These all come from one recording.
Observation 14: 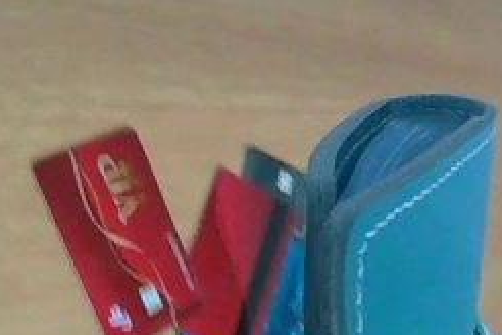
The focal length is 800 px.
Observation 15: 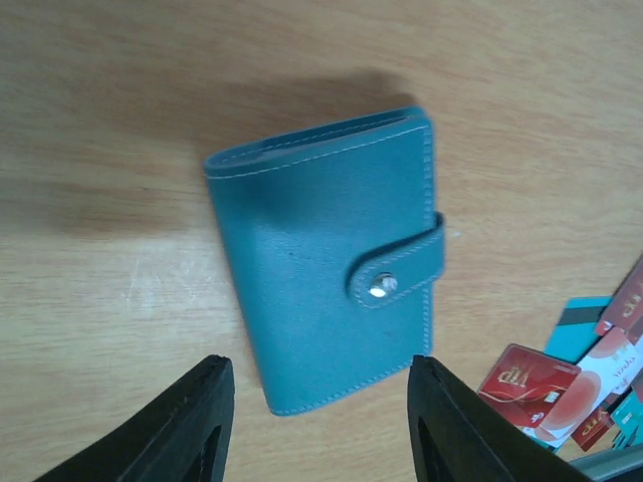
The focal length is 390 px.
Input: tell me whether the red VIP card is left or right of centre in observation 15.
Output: Right.
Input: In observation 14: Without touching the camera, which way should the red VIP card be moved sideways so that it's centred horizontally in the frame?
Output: Right.
